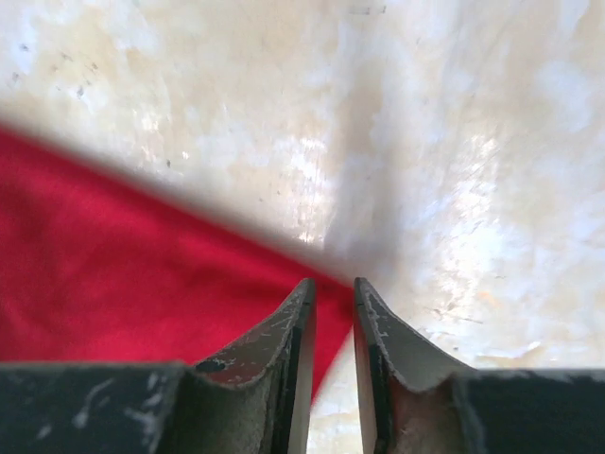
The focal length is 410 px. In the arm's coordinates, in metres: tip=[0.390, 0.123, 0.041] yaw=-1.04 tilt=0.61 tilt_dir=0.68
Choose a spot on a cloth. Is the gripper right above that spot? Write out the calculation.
Cloth: at (93, 276)
Going straight down, the gripper lands at: (340, 267)
Error right in the picture ≈ -0.111 m
Error up in the picture ≈ -0.009 m
Picture right, in the arm's axes = (cos(yaw), sin(yaw)) = (cos(-1.04), sin(-1.04)) = (0.506, -0.862)
Picture up, in the arm's axes = (-sin(yaw), cos(yaw)) = (0.862, 0.506)
Move = error right × picture right + error up × picture up = -0.111 × (0.506, -0.862) + (-0.009) × (0.862, 0.506) = (-0.064, 0.091) m
Goal = tip + move = (0.390, 0.123) + (-0.064, 0.091) = (0.326, 0.214) m
Distance to move = √((-0.064)² + 0.091²) = 0.111 m
Lined up (within 0.02 m)? 0.111 ≥ 0.02, so no
